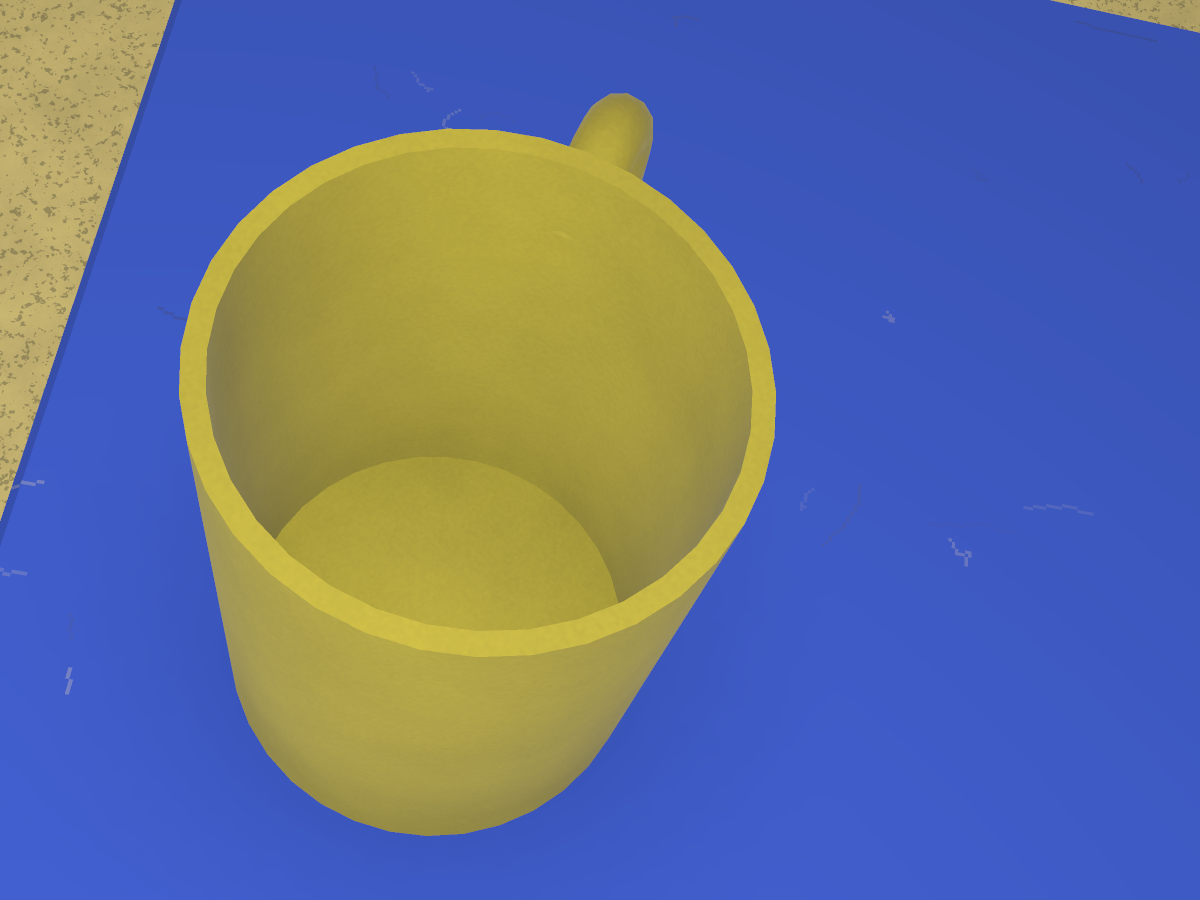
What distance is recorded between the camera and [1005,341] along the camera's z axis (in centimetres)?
31.4

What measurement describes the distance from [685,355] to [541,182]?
3.1 cm

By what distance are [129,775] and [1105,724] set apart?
0.574 feet

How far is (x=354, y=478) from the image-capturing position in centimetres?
27.3

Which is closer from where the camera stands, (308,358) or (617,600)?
(308,358)

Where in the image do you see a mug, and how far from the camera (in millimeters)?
(466, 459), 278 millimeters

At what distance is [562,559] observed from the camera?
272 millimetres

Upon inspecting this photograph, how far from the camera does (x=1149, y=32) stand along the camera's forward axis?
1.180 ft

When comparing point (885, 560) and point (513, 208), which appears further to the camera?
point (885, 560)

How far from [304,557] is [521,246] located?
3.20 inches

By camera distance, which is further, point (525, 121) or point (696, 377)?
point (525, 121)

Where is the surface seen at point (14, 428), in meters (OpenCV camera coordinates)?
(-0.424, -0.016, 1.086)

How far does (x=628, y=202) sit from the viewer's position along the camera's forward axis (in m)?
0.196

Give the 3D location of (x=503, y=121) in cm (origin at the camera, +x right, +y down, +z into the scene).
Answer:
(-2.0, -7.0, 31.8)

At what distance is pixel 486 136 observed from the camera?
195mm

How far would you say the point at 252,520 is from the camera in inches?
6.57

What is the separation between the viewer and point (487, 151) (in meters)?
0.194

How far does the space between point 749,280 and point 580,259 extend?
105 mm
